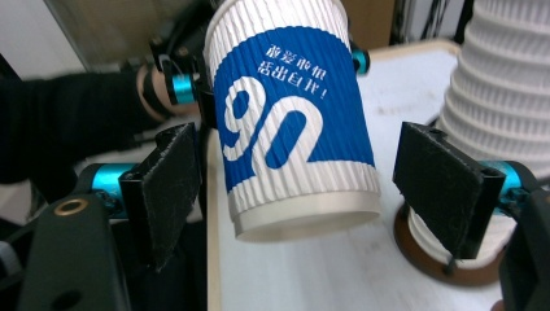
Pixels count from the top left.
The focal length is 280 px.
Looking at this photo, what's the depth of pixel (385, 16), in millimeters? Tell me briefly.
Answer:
The camera is separated from pixel (385, 16) by 1835 mm.
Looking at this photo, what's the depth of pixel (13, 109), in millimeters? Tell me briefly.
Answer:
The camera is separated from pixel (13, 109) by 316 mm.
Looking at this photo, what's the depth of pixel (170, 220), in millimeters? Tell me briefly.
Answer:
The camera is separated from pixel (170, 220) by 82 mm.
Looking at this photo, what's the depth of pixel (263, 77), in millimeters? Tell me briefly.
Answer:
The camera is separated from pixel (263, 77) by 106 mm.
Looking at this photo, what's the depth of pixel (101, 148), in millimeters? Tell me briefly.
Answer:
The camera is separated from pixel (101, 148) by 348 mm.
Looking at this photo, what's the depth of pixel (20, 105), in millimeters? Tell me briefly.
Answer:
The camera is separated from pixel (20, 105) by 319 mm.
